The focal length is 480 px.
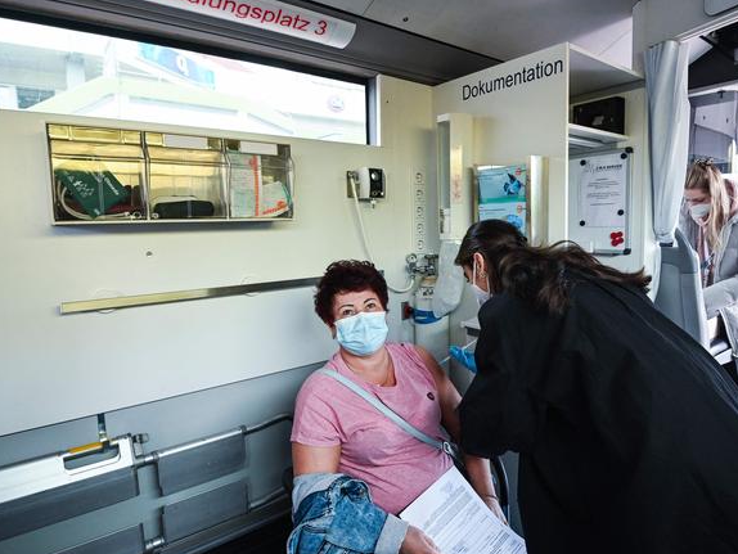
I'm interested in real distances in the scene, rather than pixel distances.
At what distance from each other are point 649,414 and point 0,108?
6.45 feet

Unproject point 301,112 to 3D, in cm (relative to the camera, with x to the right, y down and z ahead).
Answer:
(-32, -78, 230)

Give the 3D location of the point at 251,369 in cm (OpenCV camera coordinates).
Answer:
(-51, 40, 209)

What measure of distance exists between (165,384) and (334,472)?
826mm

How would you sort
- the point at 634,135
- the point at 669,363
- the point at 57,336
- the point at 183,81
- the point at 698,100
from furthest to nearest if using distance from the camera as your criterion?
the point at 698,100, the point at 634,135, the point at 183,81, the point at 57,336, the point at 669,363

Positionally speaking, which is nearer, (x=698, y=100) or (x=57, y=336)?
(x=57, y=336)

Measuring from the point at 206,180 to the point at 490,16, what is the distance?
1.49 m

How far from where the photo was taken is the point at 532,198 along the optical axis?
2.11 m

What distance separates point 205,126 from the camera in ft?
6.37

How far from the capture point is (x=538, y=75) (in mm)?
2089

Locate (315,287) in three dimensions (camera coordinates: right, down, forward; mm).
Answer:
(-250, 49, 2264)

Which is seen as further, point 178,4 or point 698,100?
point 698,100

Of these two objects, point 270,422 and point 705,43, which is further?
point 705,43

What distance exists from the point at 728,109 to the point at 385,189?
254 cm

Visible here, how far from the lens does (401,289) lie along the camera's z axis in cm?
261

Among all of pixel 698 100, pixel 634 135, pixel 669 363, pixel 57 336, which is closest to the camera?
pixel 669 363

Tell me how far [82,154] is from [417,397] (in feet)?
4.54

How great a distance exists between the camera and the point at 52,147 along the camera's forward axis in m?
1.56

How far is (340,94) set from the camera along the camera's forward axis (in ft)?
8.06

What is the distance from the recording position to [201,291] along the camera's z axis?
6.37 ft

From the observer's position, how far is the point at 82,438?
5.72 feet

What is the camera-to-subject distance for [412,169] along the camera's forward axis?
260 centimetres

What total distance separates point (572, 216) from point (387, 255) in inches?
41.7
